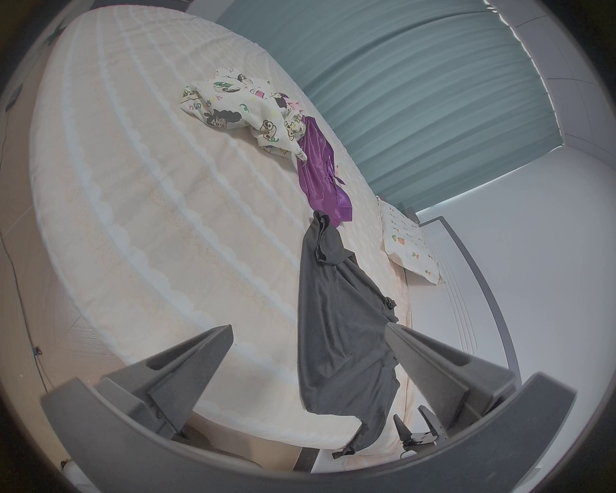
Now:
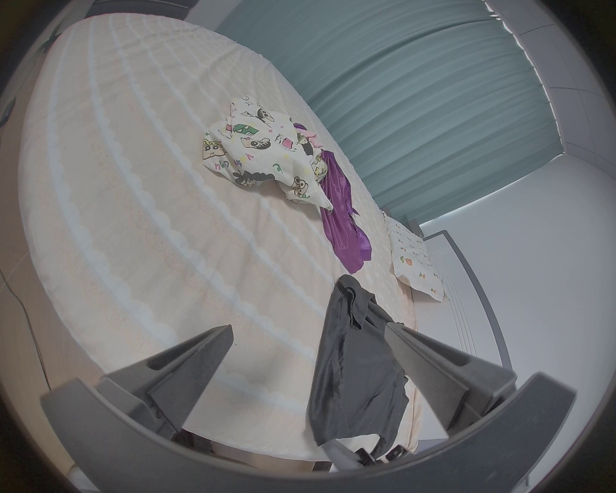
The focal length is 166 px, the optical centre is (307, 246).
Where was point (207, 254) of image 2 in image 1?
[164, 163]
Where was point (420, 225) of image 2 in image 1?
[416, 213]
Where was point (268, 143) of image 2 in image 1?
[237, 89]
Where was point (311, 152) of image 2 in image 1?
[284, 106]
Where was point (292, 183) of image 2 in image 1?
[260, 126]
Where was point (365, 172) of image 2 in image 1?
[360, 158]
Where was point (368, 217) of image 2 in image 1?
[358, 193]
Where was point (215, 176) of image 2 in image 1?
[188, 116]
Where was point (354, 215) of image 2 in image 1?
[339, 182]
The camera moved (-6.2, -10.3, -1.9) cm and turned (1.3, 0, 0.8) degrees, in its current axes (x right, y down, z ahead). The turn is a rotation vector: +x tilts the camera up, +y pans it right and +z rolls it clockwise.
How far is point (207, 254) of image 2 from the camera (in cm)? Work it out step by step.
Same point in image 1: (164, 163)
Lens distortion: too large to triangulate
Depth ≈ 17.0 cm
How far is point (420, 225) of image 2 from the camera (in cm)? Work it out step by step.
Same point in image 1: (416, 213)
Lens distortion: too large to triangulate
Depth ≈ 153.9 cm
